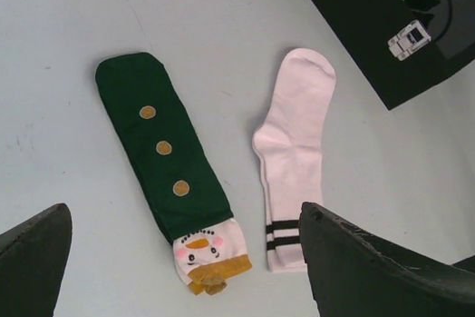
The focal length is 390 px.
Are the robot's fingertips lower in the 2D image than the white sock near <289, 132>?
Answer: Yes.
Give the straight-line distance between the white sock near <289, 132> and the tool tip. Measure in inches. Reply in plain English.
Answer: The white sock near <289, 132> sits 13.9 inches from the gripper's fingertips.
